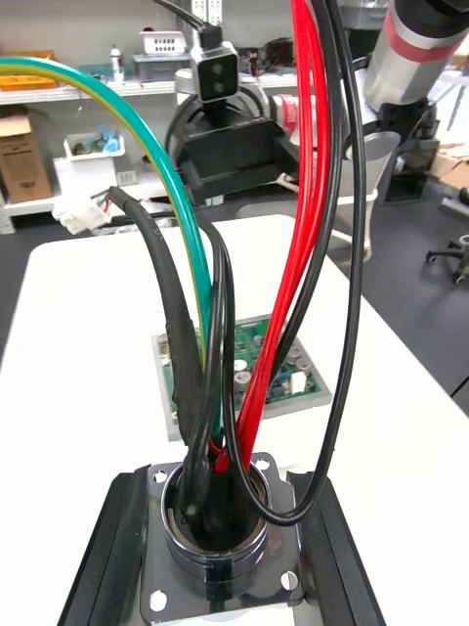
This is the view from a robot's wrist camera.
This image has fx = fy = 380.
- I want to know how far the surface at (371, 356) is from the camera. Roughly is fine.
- 72 cm
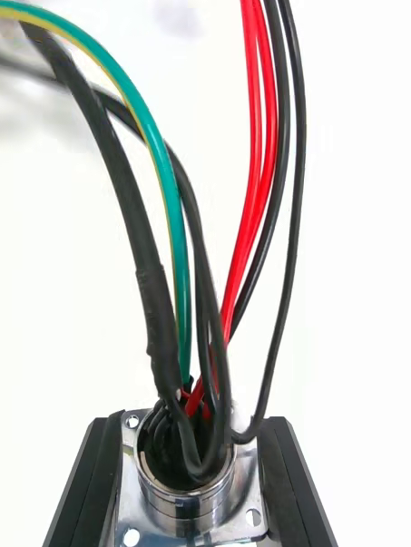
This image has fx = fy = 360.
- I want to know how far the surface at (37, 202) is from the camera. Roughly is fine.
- 14 cm
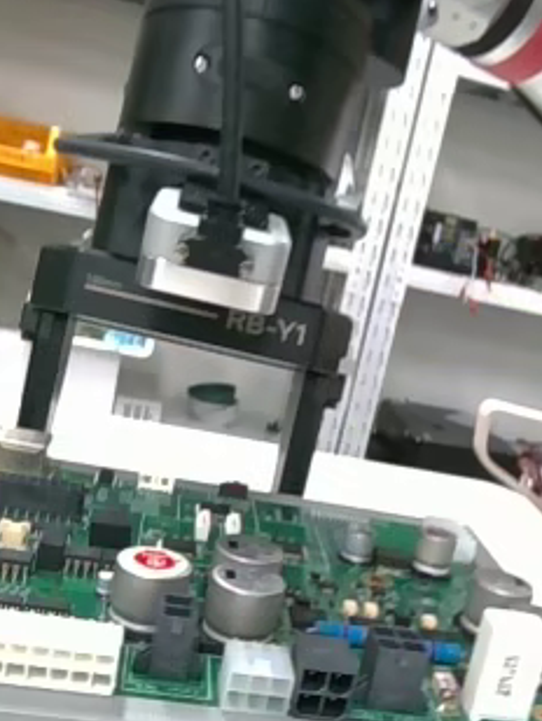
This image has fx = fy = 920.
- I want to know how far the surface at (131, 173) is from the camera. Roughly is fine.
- 33 cm
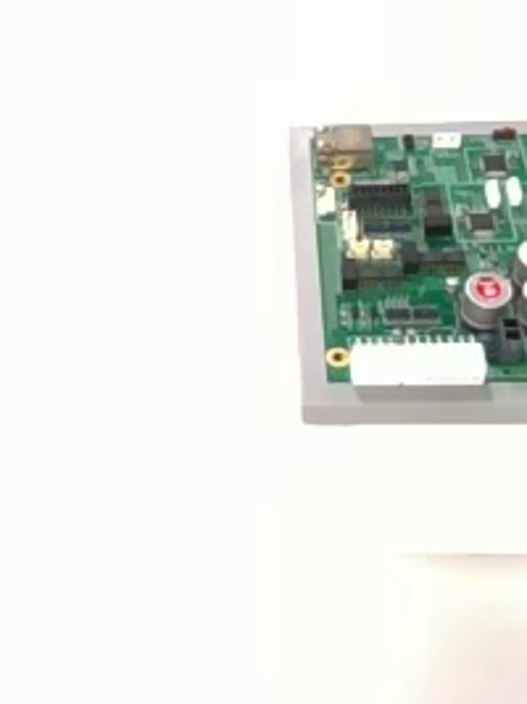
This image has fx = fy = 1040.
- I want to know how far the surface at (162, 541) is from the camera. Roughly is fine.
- 54 cm
